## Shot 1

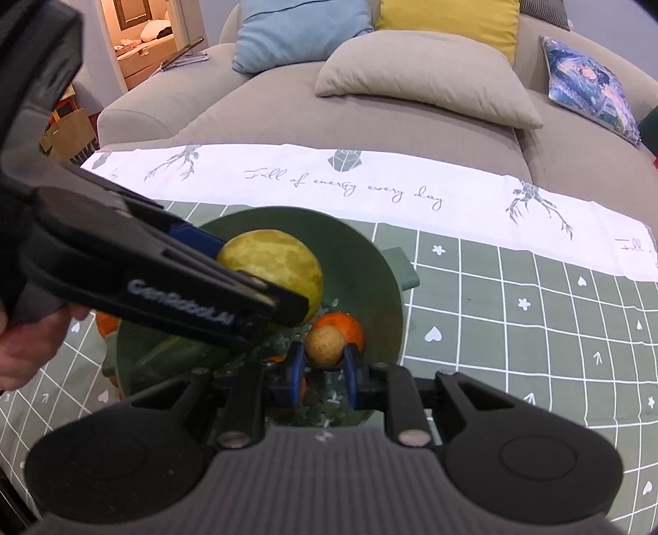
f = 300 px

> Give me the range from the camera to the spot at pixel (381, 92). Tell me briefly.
The depth is 50.3 centimetres.
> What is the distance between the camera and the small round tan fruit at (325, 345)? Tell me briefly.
About 14.3 centimetres.
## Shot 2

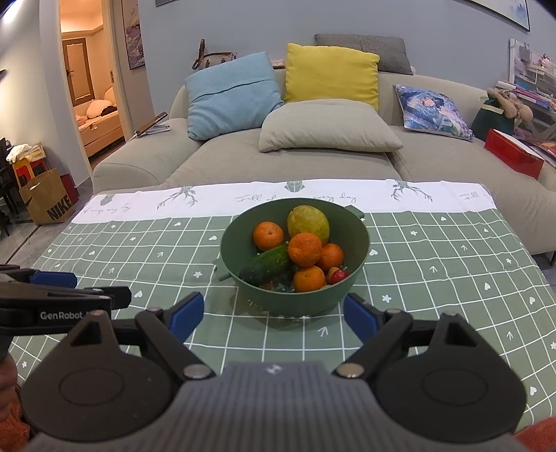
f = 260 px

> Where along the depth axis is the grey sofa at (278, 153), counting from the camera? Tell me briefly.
Its depth is about 78.2 centimetres.
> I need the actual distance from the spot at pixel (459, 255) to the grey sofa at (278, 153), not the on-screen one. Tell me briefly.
The distance is about 58.8 centimetres.
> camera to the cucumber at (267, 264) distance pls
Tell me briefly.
It's 30.9 centimetres away.
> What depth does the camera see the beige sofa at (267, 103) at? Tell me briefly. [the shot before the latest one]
I'd say 57.2 centimetres.
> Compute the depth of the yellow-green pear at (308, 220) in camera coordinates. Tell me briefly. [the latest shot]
It's about 36.6 centimetres away.
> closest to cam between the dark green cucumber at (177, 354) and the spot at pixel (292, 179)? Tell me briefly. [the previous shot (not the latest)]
The dark green cucumber at (177, 354) is nearer.
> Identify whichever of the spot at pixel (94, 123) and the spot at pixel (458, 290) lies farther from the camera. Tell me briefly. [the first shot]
It's the spot at pixel (94, 123).
